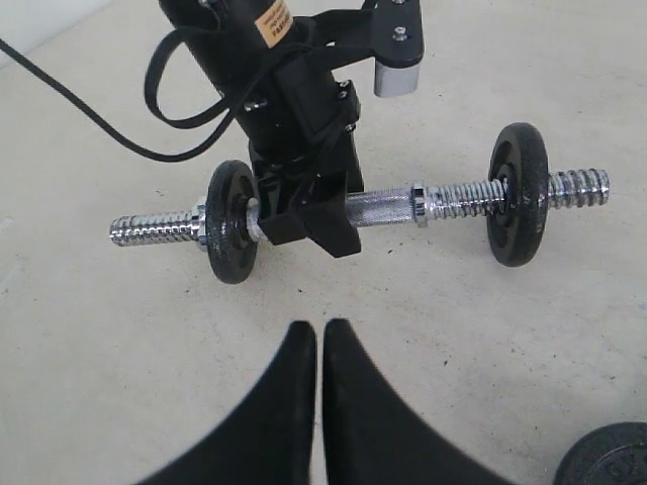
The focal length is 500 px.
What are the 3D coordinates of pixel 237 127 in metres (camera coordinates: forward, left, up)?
(0.543, 0.091, 0.101)

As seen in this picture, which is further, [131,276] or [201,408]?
[131,276]

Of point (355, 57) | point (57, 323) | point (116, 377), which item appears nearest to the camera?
point (355, 57)

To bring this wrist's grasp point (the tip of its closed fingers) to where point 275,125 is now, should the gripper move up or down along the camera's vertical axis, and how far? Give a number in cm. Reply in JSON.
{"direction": "up", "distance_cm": 8.4}

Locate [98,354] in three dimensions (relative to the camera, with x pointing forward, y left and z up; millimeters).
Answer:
(385, 170, -102)

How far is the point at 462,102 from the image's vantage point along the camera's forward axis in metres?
0.479

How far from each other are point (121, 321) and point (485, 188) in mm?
294

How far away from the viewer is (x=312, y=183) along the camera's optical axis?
0.290 metres

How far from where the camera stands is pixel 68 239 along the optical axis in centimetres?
48.7

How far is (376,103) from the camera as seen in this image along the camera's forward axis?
51.1cm

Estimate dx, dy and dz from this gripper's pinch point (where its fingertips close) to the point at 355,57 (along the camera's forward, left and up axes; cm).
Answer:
(13.1, -1.8, 11.4)

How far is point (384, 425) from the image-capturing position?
0.074m

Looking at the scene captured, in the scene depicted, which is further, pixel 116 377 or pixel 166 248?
pixel 166 248

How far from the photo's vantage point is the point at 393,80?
0.838 ft

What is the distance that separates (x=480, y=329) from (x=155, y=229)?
0.239 meters

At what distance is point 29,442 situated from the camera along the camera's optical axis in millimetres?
349

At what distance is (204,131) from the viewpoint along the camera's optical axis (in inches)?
21.75

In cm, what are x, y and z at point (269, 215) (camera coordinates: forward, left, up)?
(29.8, 3.1, 0.3)

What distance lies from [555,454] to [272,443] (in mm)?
255

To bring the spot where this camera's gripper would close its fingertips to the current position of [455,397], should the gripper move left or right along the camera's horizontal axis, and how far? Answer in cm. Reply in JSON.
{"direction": "right", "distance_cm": 8.1}

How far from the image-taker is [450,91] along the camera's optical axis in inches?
19.51

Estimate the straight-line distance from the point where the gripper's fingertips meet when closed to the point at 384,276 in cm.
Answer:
25.3

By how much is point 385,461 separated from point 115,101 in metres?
0.672

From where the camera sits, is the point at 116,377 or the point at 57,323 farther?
the point at 57,323

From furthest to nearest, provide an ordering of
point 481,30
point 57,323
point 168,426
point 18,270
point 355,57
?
point 481,30, point 18,270, point 57,323, point 168,426, point 355,57

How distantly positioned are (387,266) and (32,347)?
0.960 feet

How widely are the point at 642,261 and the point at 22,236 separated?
540 mm
